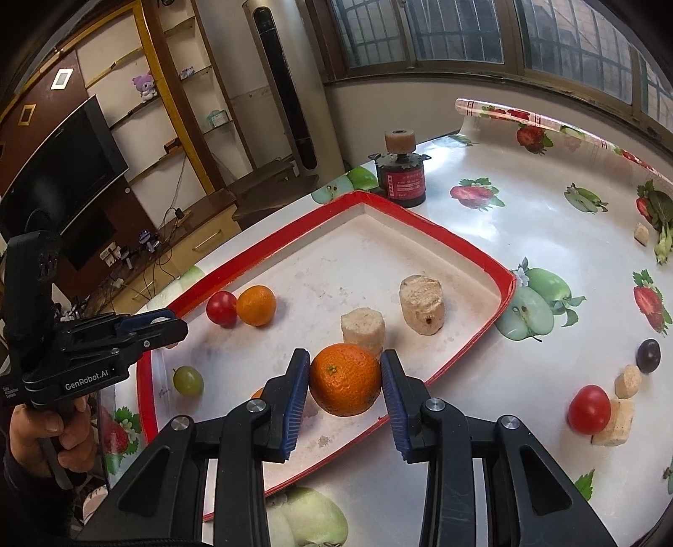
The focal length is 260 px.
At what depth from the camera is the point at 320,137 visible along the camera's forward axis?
1648 millimetres

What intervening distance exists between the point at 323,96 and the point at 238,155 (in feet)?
2.577

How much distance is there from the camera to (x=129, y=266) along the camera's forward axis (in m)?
1.325

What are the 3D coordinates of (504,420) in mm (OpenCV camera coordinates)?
(53, 43, 65)

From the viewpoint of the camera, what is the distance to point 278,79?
1.258 m

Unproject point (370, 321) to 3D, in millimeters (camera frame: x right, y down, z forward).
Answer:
(17, 20, 158)

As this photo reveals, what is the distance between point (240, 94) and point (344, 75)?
2.621 feet

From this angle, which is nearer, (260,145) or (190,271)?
(190,271)

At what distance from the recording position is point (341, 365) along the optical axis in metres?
0.111

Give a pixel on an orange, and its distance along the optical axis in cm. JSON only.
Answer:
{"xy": [345, 379], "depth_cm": 10.8}

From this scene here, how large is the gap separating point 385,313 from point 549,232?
0.703 feet

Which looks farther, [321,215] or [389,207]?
[321,215]

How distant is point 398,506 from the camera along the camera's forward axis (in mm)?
109

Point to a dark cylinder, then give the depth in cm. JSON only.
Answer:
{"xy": [403, 185], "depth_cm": 27.4}

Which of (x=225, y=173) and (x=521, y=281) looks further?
(x=225, y=173)

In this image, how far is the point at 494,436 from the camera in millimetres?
64

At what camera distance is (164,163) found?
4.588ft

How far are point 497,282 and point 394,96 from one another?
1598 millimetres

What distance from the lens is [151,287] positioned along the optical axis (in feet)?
4.532

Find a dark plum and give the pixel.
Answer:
(648,356)
